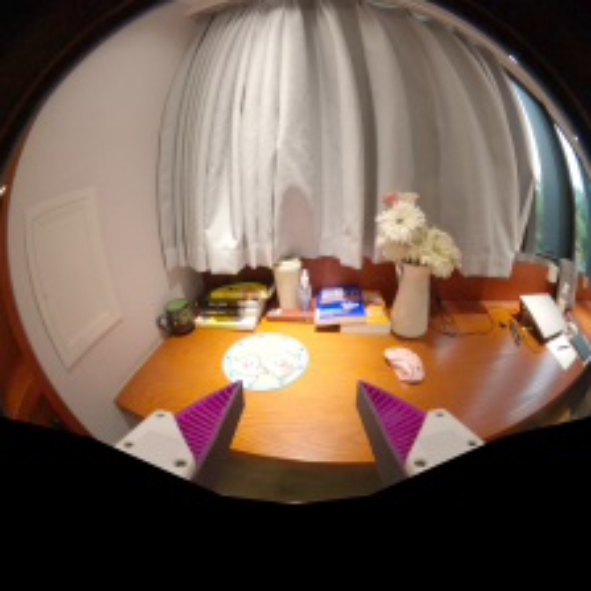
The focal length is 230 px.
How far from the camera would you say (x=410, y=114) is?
499mm

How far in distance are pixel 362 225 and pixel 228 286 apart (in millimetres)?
488

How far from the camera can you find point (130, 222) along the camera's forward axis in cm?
48.5

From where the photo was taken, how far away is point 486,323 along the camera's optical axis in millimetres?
608

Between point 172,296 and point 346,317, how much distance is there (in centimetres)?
56.6

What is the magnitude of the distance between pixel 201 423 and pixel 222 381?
0.45m

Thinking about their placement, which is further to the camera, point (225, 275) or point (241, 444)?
point (225, 275)

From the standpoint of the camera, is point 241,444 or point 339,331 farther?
point 339,331

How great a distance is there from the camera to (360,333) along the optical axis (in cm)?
64.4

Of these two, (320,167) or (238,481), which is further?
(238,481)

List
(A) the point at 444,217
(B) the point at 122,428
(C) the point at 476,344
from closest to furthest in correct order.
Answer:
(B) the point at 122,428, (C) the point at 476,344, (A) the point at 444,217

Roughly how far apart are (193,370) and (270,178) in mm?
538

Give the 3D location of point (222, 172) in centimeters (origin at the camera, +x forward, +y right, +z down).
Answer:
(54.7, -20.0, -33.4)

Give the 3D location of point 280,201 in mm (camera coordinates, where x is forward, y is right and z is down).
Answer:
(581, -40, -247)

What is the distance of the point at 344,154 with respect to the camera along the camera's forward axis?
51.3 centimetres

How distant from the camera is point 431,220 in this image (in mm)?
649

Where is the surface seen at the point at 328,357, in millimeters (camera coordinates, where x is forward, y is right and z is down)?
(567, 82, 159)

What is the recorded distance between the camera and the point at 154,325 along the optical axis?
616mm

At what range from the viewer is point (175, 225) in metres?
0.65

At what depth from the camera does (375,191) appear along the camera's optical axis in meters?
0.59

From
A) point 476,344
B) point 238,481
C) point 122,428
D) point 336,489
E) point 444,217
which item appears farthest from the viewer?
point 238,481

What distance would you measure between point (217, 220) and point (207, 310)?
30.6 centimetres

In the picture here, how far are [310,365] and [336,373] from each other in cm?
6.8
